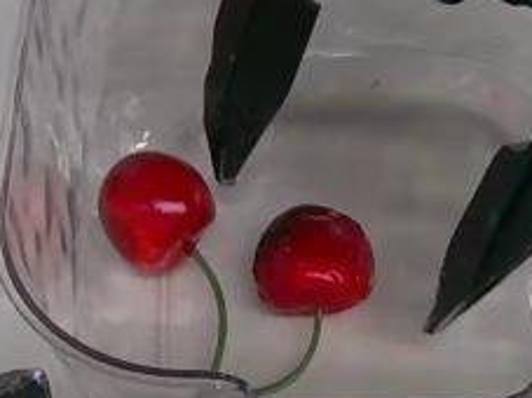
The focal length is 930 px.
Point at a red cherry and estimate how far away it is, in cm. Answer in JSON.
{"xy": [153, 193], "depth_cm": 24.2}
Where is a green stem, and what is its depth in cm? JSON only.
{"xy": [310, 354], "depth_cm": 24.6}
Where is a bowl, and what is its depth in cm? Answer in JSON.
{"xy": [413, 85], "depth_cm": 28.9}
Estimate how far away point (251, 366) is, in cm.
24.5
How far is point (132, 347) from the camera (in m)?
0.248
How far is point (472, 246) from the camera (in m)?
0.210
